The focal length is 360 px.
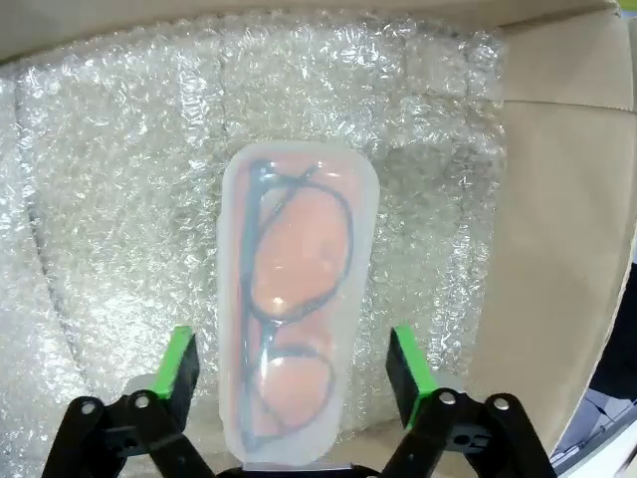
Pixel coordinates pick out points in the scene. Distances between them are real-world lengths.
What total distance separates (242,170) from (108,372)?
0.411 feet

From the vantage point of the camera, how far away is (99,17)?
0.303 feet

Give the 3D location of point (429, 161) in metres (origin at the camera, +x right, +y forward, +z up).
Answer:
(0.052, 0.161, 0.039)

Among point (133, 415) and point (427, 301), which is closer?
point (133, 415)

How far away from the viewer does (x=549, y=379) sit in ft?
0.451

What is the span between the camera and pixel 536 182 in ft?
0.453

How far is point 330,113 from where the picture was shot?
14.5cm

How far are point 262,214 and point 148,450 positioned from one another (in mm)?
92

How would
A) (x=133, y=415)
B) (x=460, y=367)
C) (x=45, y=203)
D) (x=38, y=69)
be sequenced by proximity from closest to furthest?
(x=133, y=415)
(x=38, y=69)
(x=45, y=203)
(x=460, y=367)

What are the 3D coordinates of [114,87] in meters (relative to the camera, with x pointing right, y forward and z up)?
(-0.081, 0.118, 0.063)

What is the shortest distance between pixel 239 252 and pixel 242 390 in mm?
67

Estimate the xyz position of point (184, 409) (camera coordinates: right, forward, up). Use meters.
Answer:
(-0.044, 0.104, -0.053)

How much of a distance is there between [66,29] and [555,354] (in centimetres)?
24.3

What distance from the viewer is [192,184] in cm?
14.1

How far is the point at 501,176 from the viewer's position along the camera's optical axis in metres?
0.159

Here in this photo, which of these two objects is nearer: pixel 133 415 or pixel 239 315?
pixel 133 415

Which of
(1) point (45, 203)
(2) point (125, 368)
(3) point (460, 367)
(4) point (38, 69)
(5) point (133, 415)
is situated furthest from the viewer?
(3) point (460, 367)

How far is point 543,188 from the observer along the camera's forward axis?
0.135m

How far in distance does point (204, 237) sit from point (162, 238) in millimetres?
18

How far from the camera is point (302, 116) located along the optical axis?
5.61 inches

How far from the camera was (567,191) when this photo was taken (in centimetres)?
12.3

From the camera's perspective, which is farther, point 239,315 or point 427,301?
point 427,301

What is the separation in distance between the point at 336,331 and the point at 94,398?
10.6 centimetres
